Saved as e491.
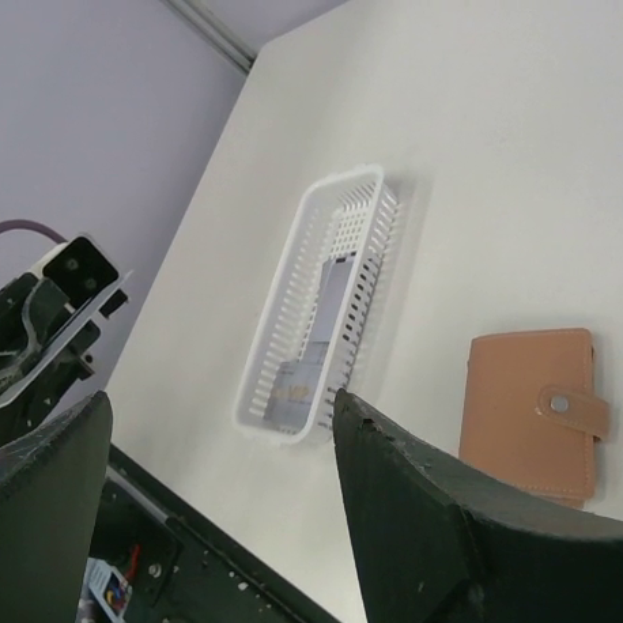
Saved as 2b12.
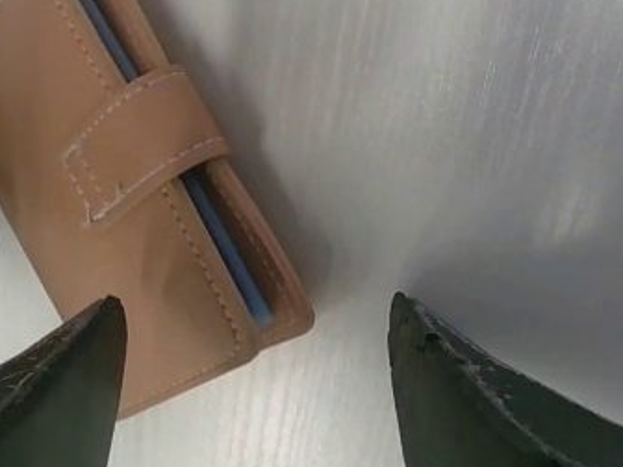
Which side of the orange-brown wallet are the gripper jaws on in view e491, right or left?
Left.
